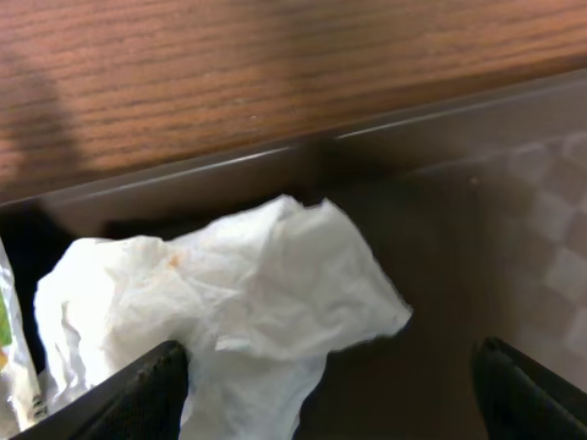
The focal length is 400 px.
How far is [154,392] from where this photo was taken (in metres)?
0.08

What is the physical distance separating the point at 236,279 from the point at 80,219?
2.43 inches

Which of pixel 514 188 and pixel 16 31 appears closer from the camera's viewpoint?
pixel 514 188

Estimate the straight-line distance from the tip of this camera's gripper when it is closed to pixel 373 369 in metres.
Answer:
0.02

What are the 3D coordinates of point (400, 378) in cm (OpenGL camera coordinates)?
(3.0, -4.4, -10.8)

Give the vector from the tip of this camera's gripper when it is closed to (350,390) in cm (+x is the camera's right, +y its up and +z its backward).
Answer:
(0.8, -1.4, -1.4)

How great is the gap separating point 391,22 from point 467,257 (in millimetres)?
83

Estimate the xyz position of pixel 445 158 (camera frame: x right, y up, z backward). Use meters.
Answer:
(0.047, 0.019, -0.118)

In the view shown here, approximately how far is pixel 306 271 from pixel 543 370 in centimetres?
5.4

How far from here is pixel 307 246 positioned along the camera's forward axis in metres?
0.10

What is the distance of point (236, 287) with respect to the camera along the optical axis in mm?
96

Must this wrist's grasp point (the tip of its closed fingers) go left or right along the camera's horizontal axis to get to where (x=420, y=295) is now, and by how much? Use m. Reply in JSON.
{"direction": "right", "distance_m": 0.028}

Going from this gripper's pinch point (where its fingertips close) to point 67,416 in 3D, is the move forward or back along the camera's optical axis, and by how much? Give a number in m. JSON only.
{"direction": "back", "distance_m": 0.031}

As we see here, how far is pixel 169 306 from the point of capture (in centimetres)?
9.5

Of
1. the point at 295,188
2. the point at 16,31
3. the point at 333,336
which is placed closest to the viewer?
the point at 333,336

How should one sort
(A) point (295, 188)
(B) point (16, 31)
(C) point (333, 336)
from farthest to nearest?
(B) point (16, 31) > (A) point (295, 188) > (C) point (333, 336)

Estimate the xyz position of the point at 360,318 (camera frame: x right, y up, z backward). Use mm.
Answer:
(17, -24, -97)

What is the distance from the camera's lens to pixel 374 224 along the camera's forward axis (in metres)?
0.12

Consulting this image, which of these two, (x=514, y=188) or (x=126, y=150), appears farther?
(x=126, y=150)

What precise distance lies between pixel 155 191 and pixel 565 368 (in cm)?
12.9

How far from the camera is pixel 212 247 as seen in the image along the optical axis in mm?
100

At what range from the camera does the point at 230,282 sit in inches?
3.80

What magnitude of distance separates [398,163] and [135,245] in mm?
77

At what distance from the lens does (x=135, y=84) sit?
0.14 metres

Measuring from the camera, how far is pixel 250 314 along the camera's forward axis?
96mm

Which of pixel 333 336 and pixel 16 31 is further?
pixel 16 31

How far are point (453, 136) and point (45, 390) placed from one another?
127 mm
